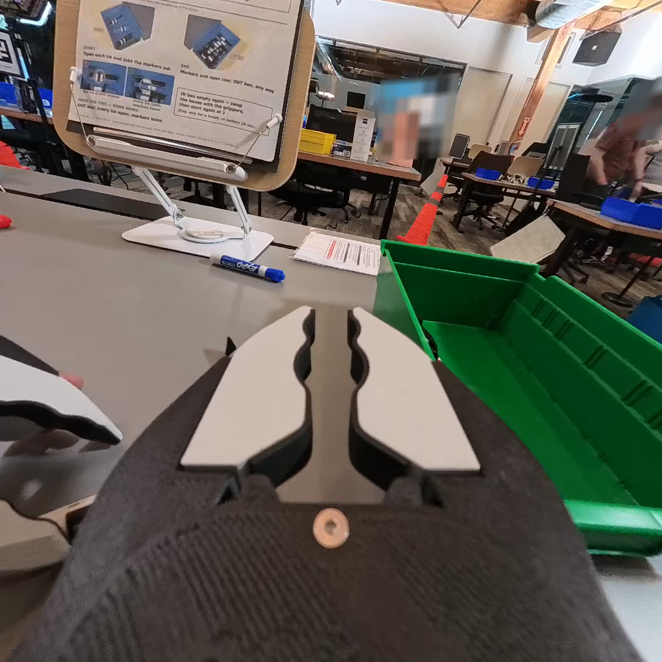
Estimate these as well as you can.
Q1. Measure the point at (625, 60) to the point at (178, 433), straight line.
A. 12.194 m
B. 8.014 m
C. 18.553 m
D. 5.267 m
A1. B. 8.014 m

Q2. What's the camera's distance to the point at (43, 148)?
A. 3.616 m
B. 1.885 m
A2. B. 1.885 m

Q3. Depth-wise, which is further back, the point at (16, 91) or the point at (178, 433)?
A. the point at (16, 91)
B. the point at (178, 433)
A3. A. the point at (16, 91)

